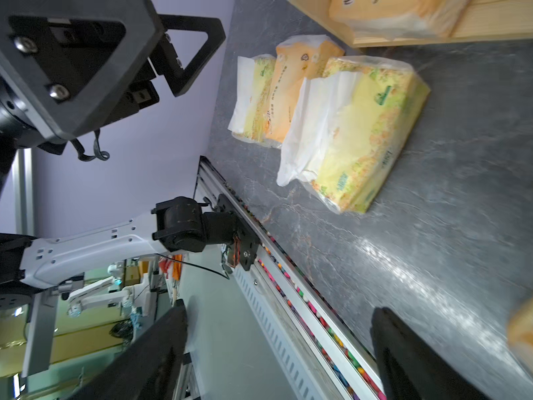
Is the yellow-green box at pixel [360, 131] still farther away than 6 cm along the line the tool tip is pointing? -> Yep
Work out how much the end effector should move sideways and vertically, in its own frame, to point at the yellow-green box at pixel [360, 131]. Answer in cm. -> It's 7.2 cm to the right and 4.6 cm up.
